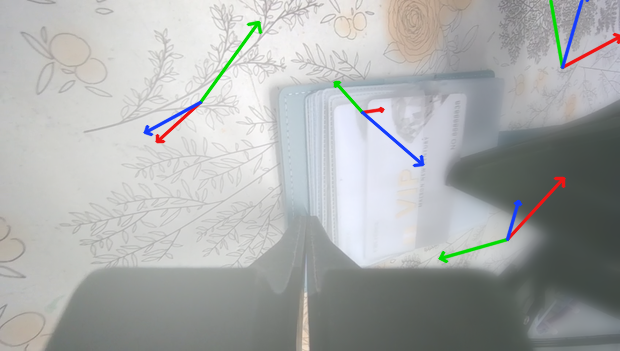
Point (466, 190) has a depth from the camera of 0.162 m.
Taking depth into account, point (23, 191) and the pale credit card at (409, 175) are 0.155 m apart.
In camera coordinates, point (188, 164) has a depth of 0.122 m.
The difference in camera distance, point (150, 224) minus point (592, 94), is -0.177 m.
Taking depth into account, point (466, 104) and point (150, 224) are 0.173 m apart.
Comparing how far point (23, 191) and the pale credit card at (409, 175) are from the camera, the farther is the pale credit card at (409, 175).
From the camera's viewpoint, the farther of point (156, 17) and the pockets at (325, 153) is the pockets at (325, 153).
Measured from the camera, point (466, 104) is 0.179 m away.
